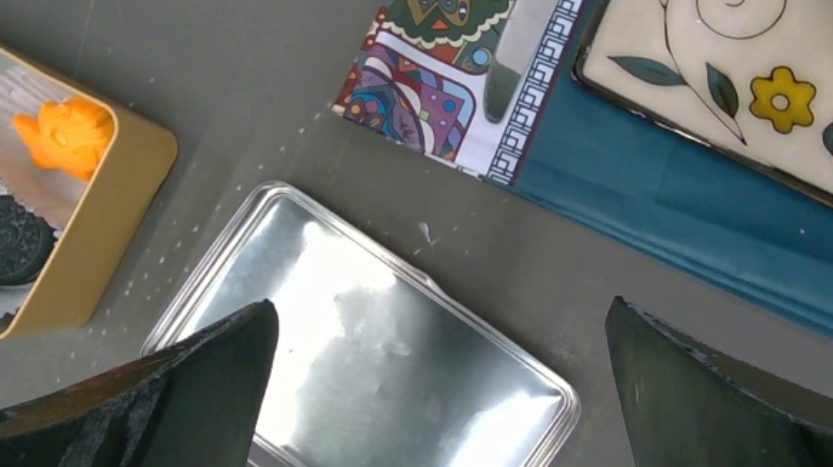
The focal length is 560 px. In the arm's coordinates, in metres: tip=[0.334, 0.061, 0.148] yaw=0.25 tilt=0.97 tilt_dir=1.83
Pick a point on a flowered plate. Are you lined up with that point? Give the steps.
Flowered plate: at (730, 36)
Going straight down, the gripper lands at: (446, 306)
Offset right in the picture: about 0.140 m
Offset up in the picture: about 0.133 m
Picture right, in the arm's axes = (cos(yaw), sin(yaw)) = (cos(0.25), sin(0.25)) = (0.969, 0.247)
Picture up, in the arm's axes = (-sin(yaw), cos(yaw)) = (-0.247, 0.969)
Move = offset right * picture right + offset up * picture up = 0.140 * (0.969, 0.247) + 0.133 * (-0.247, 0.969) = (0.103, 0.163) m
New position = tip + move = (0.334, 0.061) + (0.103, 0.163) = (0.437, 0.224) m
Length of the move = sqrt(0.103^2 + 0.163^2) = 0.193 m
Lined up (within 0.02 m)? 0.193 >= 0.02, so no
